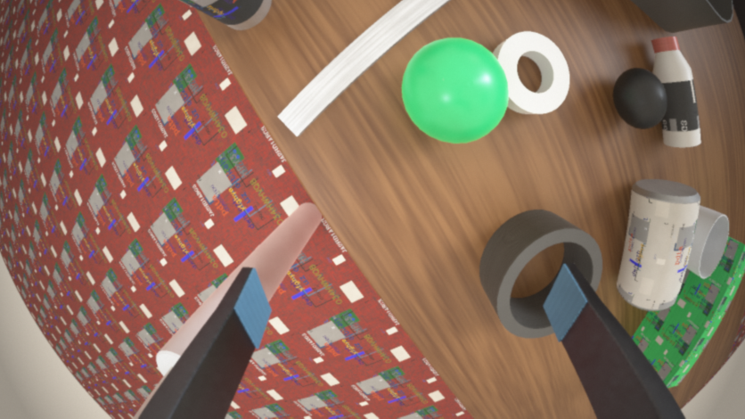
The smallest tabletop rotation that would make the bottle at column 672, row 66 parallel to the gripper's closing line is 73°.
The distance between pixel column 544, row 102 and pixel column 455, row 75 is 9 cm.
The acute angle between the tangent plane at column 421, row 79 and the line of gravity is 42°.
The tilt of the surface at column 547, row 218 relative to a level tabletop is 90°.
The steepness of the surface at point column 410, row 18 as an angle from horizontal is 0°.
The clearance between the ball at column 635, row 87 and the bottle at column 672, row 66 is 2 cm.
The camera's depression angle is 74°.
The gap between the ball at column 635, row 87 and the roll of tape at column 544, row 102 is 5 cm.
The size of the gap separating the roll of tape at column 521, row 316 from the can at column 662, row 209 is 5 cm.
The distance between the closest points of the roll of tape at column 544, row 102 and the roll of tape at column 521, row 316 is 8 cm.
